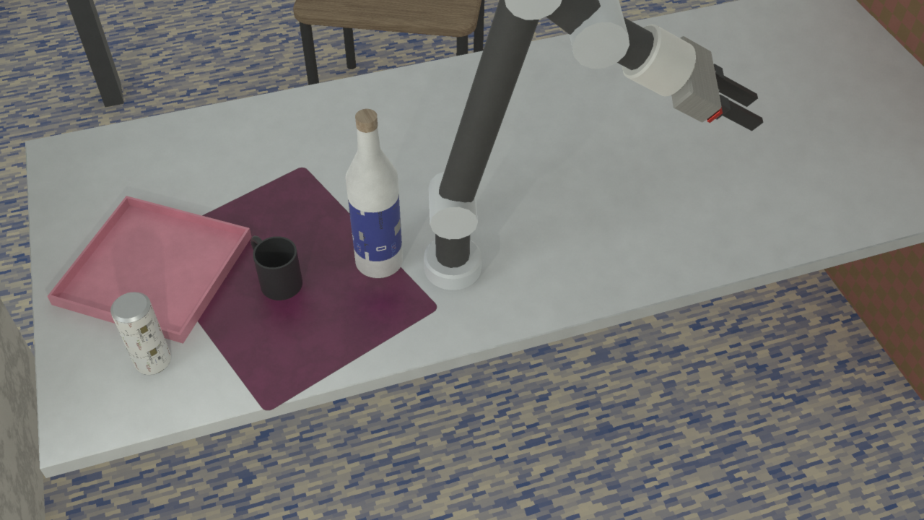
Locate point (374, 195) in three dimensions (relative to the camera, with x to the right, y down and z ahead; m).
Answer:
(-0.125, -0.092, 1.362)

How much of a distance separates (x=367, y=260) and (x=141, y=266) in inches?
14.36

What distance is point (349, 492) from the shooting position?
1.950 metres

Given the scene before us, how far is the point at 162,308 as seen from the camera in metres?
1.457

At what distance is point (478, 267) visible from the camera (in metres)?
1.478

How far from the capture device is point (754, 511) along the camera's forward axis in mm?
1929

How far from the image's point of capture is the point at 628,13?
3037mm

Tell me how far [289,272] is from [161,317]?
20.8 centimetres

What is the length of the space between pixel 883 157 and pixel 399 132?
86.3 cm

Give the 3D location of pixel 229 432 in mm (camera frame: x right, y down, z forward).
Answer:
(-498, 370, 2038)

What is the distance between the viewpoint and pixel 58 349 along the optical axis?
141.0 centimetres

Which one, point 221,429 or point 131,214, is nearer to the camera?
point 221,429

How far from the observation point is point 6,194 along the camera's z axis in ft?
8.185

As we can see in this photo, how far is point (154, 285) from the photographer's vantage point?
1.485 meters

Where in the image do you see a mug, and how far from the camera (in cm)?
(279, 277), 143.1 cm

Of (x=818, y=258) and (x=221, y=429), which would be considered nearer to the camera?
(x=221, y=429)

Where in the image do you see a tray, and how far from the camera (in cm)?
[153,264], 151.3 cm

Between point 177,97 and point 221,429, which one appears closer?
point 221,429

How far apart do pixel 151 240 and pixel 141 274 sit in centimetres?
7.0
